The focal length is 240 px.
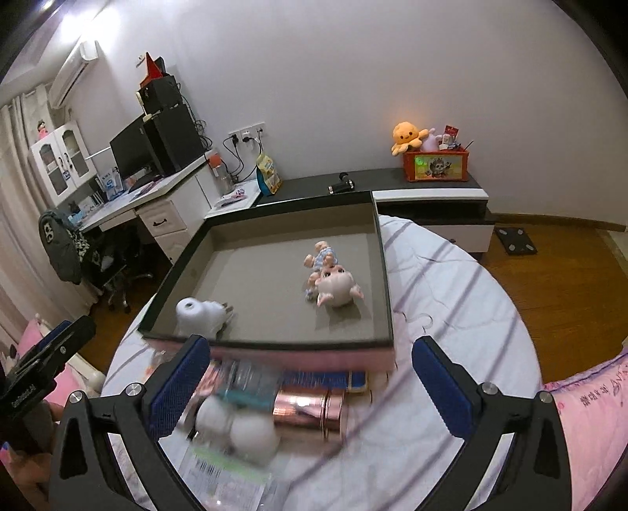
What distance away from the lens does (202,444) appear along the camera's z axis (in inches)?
5.92

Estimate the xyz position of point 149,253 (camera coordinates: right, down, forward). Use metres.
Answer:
(-1.590, -0.159, 2.035)

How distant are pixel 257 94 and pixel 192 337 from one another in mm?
1379

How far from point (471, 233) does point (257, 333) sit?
3.706 feet

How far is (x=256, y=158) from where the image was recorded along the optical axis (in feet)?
4.292

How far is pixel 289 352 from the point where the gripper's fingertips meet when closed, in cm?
6.2

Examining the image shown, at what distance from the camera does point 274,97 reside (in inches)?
41.23

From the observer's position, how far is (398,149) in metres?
0.980

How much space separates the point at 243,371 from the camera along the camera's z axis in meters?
0.168

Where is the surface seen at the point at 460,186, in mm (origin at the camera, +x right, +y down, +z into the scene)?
(715, -392, 932)

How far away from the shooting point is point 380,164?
48.07 inches

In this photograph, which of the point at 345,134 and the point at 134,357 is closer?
the point at 134,357

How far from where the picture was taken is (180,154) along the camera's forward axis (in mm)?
1084

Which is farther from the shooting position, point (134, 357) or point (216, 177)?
point (216, 177)

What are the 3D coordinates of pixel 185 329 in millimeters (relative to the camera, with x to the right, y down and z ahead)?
(-133, 64, 230)

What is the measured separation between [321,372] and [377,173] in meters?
1.211

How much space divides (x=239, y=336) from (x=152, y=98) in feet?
4.442

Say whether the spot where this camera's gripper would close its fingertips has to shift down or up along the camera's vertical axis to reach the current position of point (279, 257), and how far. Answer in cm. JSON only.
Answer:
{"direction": "up", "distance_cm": 5.4}

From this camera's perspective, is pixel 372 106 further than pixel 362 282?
Yes

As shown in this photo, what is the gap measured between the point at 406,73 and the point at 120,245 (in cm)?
217.2

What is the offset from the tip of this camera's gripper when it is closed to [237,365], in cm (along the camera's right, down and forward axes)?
(-5.7, 3.7, 4.2)

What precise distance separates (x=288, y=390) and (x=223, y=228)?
30.1 cm

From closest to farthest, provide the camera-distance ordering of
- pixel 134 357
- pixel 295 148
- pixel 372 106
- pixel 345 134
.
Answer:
pixel 134 357, pixel 372 106, pixel 345 134, pixel 295 148

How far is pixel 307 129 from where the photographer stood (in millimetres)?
1160

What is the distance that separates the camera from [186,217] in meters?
1.105

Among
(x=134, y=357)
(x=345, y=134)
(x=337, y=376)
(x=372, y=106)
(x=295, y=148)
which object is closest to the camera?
(x=337, y=376)

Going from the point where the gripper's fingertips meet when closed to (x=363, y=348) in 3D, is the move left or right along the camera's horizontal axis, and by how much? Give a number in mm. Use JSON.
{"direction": "right", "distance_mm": 38}
